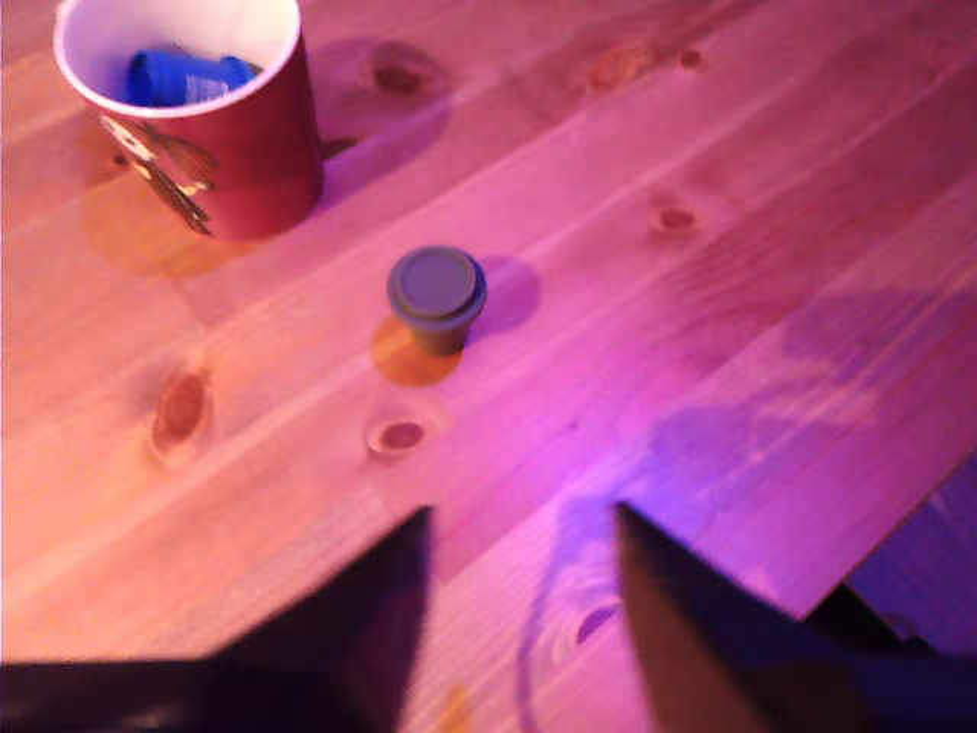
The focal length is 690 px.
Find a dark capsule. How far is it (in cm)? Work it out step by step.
Location: (438, 298)
Edge pixels: (413, 335), (459, 249)
Span in pixels = √((459 − 413)² + (335 − 249)²) = 98 px
Actual span ≈ 3.5 cm
Distance = focal length × actual span ÷ span in pixels = 690 × 3.5 ÷ 98 = 24.6 cm
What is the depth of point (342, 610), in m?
0.089
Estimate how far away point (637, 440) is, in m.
0.268
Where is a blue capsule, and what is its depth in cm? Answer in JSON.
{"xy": [188, 74], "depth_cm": 26.4}
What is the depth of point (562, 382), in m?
0.277
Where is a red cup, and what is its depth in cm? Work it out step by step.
Location: (246, 153)
Edge pixels: (99, 119), (316, 119)
Span in pixels = 316 − 99 = 217 px
Actual span ≈ 7.6 cm
Distance = focal length × actual span ÷ span in pixels = 690 × 7.6 ÷ 217 = 24.2 cm
